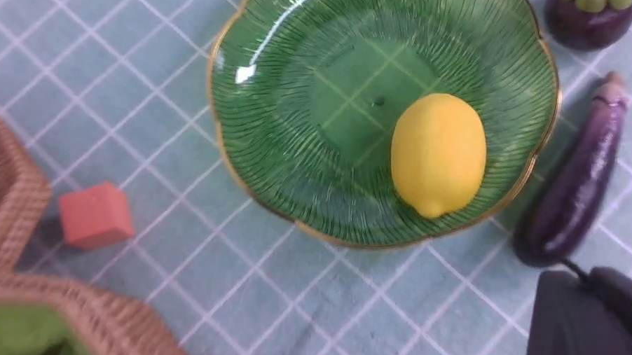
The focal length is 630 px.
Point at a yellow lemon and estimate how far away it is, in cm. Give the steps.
Position in the image: (438, 146)
Opposite edges: (438, 93), (438, 216)
Size in the image = 216 - 93 = 123 px
Actual size ≈ 8.2 cm
Depth = focal length · actual size / size in the image = 630 · 8.2 / 123 = 42.0 cm
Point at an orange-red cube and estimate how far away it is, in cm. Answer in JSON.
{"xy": [95, 216], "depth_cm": 43.8}
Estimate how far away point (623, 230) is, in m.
0.450
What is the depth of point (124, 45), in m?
0.524
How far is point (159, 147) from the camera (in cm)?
49.0
